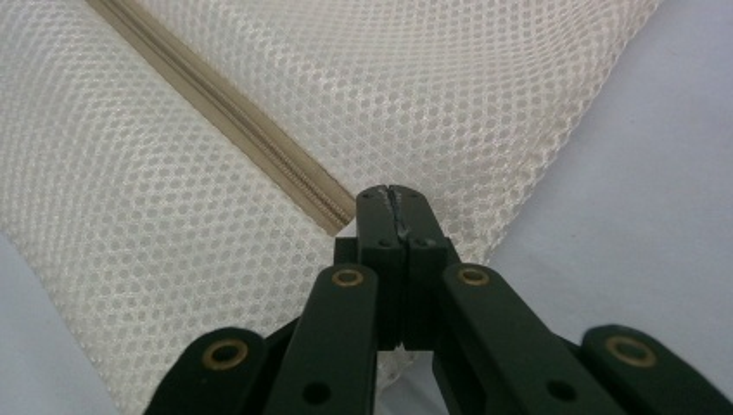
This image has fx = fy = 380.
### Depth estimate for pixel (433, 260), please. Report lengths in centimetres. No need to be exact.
~7 centimetres

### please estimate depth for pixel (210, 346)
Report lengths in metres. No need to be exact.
~0.05 metres

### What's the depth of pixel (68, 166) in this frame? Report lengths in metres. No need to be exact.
~0.11 metres

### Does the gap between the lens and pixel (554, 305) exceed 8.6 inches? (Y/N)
N

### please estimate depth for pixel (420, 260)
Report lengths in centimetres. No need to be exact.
~7 centimetres

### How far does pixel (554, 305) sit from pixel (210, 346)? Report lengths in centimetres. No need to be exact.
~9 centimetres

